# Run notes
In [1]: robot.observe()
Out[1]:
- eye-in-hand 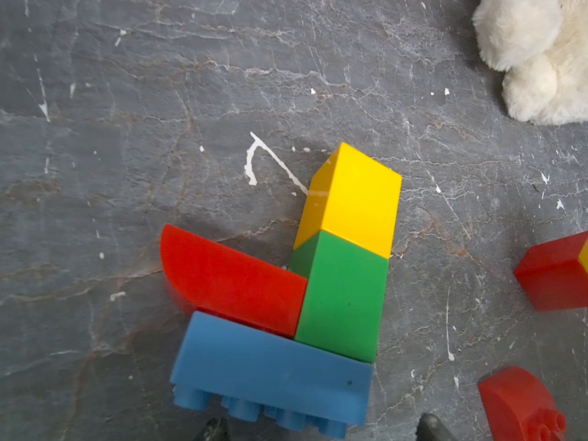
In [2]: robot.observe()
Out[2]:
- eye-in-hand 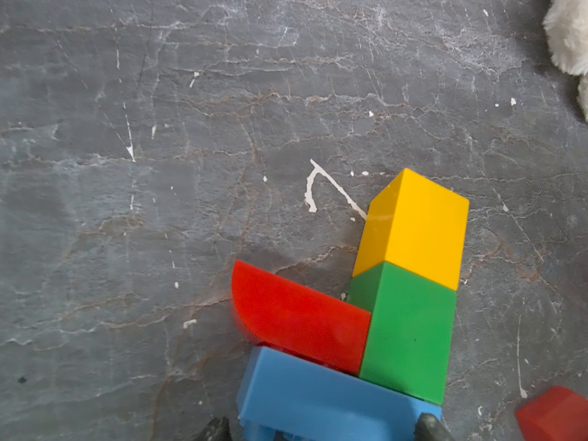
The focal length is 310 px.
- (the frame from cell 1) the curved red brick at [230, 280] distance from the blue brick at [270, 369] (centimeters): 2.8
